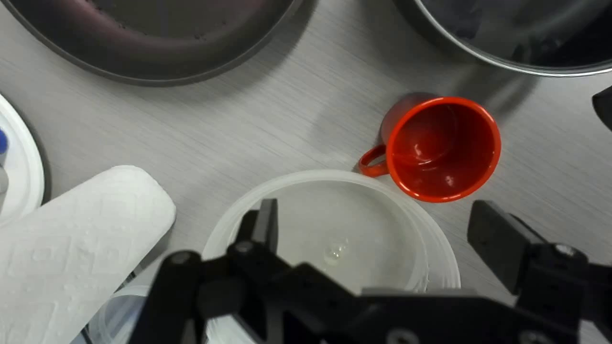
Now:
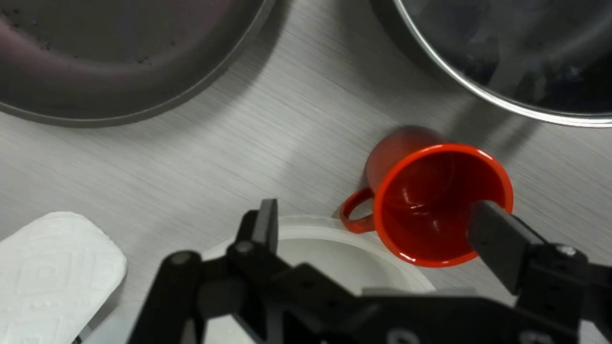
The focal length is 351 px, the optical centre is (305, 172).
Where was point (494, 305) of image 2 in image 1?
on the gripper
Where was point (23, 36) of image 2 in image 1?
[105, 16]
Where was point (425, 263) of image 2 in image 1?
[428, 197]
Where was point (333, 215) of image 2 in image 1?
[351, 170]
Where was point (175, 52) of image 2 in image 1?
[226, 30]
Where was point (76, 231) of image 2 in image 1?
[139, 180]
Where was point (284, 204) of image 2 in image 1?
[310, 160]
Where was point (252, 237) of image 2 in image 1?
on the gripper
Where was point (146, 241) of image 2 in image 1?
[193, 191]
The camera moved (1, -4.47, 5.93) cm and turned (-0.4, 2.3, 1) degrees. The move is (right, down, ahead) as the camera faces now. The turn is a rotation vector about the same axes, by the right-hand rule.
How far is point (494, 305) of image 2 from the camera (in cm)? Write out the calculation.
Same point in image 1: it moves with the camera, so can't triangulate
Estimated depth ≈ 9.4 cm
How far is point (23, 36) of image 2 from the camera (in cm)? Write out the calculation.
Same point in image 1: (105, 16)
Lens distortion: small
With the camera's turn undone = (105, 16) rotated by (0.4, -2.3, -1) degrees = (82, 13)
Parallax in x = 82 − 23 = 59 px
Pixels from centre = 82 − 305 = -223 px
Depth = (focal length × move right − pixels from centre × move ahead) / parallax = (351 × 1 − (-223) × 5.93) / 59 = (351 − (-1322.39)) / 59 = 1673.39 / 59 = 28.4 cm
